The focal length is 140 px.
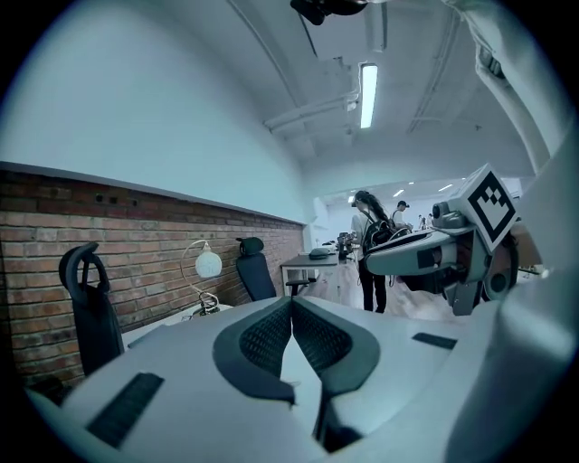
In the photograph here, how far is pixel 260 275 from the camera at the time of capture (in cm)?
114.0

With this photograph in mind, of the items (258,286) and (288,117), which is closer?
(258,286)

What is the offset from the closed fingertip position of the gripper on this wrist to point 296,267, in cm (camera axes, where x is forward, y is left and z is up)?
(175.4, -6.4, -43.3)

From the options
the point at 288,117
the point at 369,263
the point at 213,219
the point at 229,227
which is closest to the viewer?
the point at 369,263

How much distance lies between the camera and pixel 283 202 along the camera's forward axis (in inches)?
77.49

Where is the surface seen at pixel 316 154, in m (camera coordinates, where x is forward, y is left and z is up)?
(2.964, -0.594, 1.854)

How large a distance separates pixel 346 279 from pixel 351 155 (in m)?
3.000

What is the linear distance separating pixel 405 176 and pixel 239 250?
3.623 m

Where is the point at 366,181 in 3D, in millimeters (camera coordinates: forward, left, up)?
(2814, -1741, 1175)

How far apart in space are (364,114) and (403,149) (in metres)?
1.736

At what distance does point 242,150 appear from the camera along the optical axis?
117.1 centimetres

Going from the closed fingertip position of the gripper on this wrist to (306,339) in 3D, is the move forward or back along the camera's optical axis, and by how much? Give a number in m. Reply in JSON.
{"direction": "back", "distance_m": 0.027}

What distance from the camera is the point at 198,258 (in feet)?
1.930

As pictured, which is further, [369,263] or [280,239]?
[280,239]

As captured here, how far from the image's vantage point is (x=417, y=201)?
12.598 ft

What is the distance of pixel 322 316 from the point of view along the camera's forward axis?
7.0 cm

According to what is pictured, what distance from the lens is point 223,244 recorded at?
3.453 ft

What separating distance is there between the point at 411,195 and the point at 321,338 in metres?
5.908

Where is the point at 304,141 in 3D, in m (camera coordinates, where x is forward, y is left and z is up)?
(2.468, -0.269, 1.838)

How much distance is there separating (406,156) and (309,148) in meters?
2.262

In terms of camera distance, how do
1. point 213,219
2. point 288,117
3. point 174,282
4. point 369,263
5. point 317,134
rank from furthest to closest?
1. point 317,134
2. point 288,117
3. point 213,219
4. point 174,282
5. point 369,263

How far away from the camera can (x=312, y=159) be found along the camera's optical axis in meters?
3.098

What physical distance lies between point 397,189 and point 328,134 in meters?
3.395

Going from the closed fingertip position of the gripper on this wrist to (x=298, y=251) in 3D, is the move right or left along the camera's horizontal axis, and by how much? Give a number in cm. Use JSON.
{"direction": "right", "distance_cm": 13.2}

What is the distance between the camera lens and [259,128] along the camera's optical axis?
147.8 cm

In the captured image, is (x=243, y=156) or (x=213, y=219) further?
(x=243, y=156)

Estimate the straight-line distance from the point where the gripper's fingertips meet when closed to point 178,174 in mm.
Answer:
894
